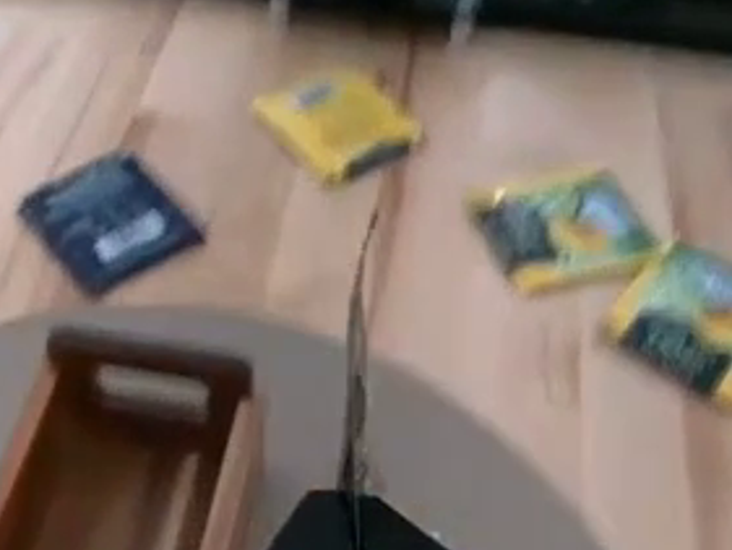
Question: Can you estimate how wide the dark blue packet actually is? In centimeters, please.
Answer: 6.5 cm

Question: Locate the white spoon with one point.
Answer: White spoon not visible

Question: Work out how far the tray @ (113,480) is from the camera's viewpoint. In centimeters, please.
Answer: 31.2 cm

